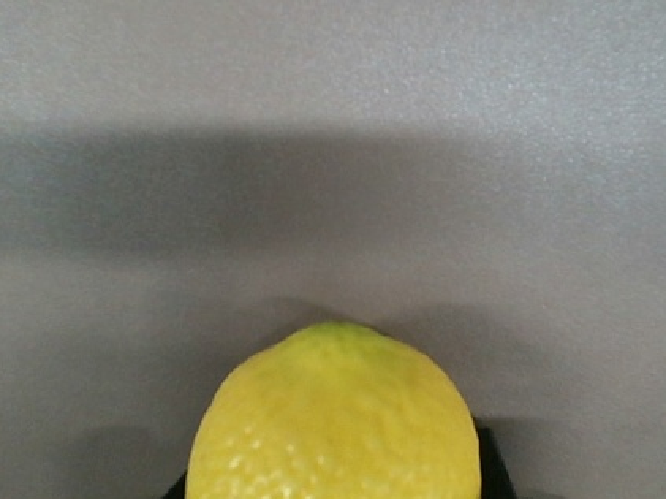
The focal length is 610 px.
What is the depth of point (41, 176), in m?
0.144
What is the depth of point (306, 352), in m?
0.118
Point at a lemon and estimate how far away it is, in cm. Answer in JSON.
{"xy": [336, 482], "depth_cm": 9.9}
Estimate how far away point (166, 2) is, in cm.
13.8
